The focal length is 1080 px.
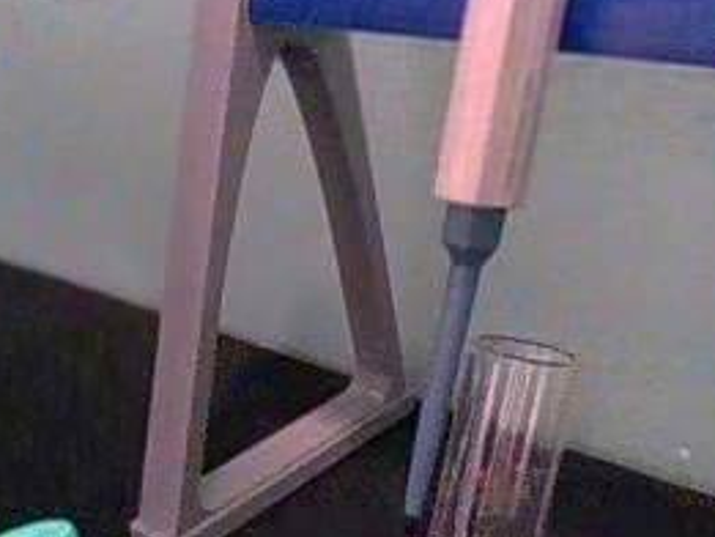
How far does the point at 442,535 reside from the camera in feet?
0.565

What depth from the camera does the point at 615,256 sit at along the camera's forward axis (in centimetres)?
46.9

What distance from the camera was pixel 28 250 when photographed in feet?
2.419

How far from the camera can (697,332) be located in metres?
0.457

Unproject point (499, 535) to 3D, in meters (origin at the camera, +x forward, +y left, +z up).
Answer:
(0.168, -0.022, -0.041)

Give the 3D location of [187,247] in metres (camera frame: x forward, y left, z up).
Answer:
(0.401, 0.063, 0.008)

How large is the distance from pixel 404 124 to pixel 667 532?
0.217 meters

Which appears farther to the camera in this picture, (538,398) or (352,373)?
(352,373)

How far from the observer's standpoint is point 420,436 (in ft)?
1.079

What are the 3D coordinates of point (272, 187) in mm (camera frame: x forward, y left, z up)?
(582, 46, 43)

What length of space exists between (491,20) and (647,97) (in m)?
0.166

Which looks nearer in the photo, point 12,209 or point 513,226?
point 513,226

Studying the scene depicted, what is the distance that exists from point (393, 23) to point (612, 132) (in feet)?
0.464

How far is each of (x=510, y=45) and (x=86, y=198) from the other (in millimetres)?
443

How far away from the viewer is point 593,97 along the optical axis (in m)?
0.454

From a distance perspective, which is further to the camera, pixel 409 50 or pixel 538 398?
pixel 409 50

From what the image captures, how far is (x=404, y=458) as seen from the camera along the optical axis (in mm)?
498

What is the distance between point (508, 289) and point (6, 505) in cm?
24.5

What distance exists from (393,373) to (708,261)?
0.156 m

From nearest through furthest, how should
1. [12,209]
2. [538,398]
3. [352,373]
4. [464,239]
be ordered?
1. [538,398]
2. [464,239]
3. [352,373]
4. [12,209]

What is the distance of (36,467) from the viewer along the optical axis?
0.487 metres

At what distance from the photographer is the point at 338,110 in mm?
441

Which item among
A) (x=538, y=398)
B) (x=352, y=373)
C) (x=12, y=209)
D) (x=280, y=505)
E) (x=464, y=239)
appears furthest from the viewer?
(x=12, y=209)
